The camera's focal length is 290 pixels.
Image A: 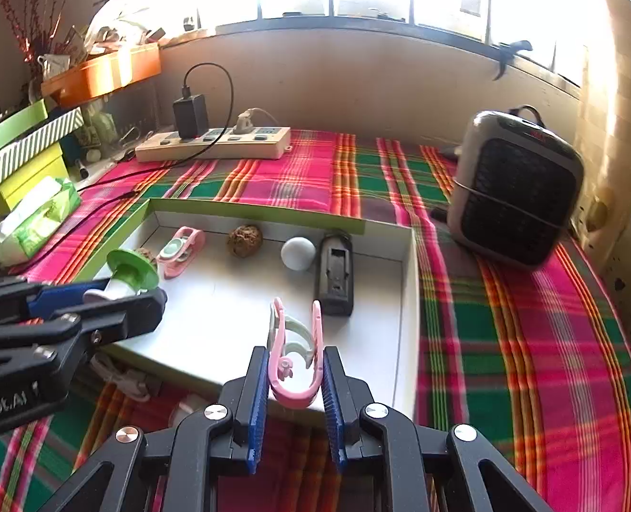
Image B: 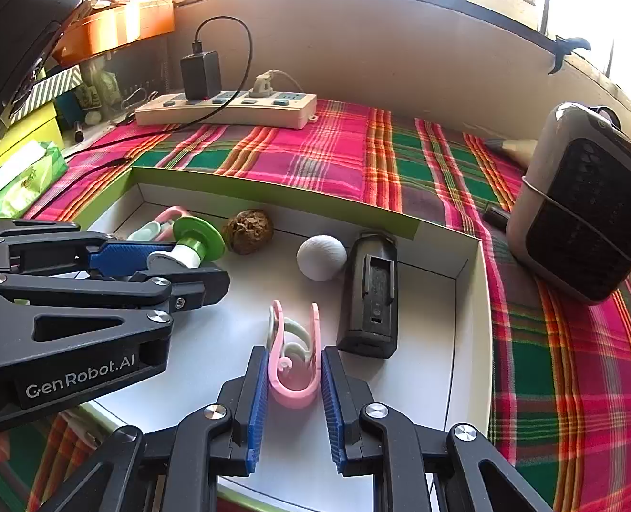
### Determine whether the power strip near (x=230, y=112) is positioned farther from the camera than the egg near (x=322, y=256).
yes

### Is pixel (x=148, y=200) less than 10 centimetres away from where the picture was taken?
no

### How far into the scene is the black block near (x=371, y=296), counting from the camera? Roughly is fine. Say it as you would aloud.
thirteen centimetres

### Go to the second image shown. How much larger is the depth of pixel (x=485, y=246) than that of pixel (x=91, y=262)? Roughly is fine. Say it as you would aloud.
nine centimetres

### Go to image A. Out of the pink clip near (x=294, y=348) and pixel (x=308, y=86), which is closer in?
the pink clip near (x=294, y=348)

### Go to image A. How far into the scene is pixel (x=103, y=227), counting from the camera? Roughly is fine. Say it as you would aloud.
twenty-seven centimetres

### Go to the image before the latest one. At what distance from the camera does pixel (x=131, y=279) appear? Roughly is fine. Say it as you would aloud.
twelve centimetres

